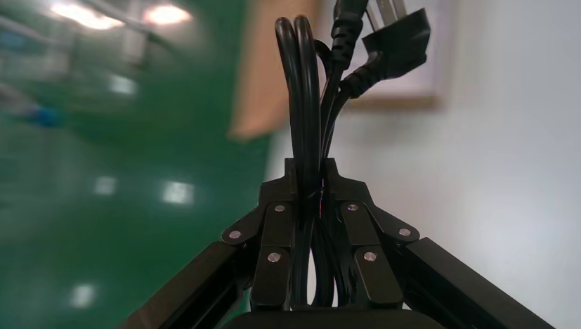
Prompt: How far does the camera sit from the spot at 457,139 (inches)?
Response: 13.8 in or so.

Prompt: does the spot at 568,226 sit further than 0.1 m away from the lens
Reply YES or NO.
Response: YES

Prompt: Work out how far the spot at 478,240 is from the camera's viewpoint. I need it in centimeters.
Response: Around 32.8 cm.

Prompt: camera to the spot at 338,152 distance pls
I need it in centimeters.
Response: Around 41.0 cm.

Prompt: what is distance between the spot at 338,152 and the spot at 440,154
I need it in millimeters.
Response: About 124 mm apart.

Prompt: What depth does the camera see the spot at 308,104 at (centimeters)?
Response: Estimated at 14.1 cm.

